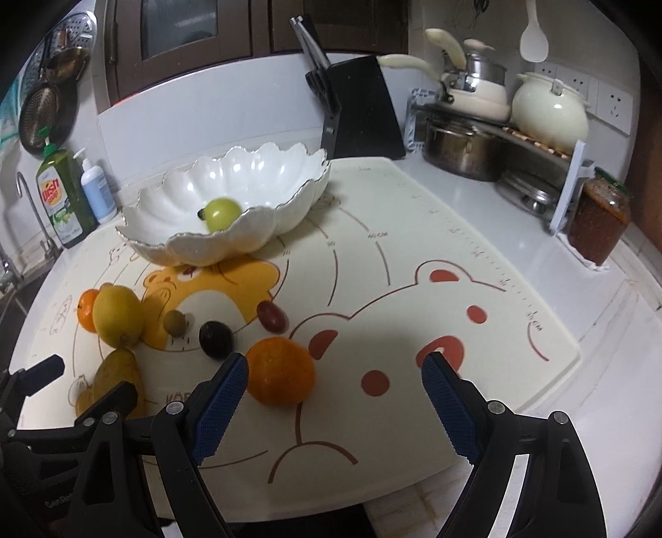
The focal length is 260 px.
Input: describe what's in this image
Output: A black gripper reaches over a kitchen counter where assorted fruits sit on a mat printed with cartoon bears, next to a white scalloped bowl holding a green fruit, with bottles, a knife block and cookware behind.
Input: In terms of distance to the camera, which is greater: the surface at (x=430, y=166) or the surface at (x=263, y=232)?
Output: The surface at (x=430, y=166).
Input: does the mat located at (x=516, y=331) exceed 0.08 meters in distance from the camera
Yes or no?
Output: Yes.
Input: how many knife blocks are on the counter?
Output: Just one
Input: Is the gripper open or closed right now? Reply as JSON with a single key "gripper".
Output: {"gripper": "open"}
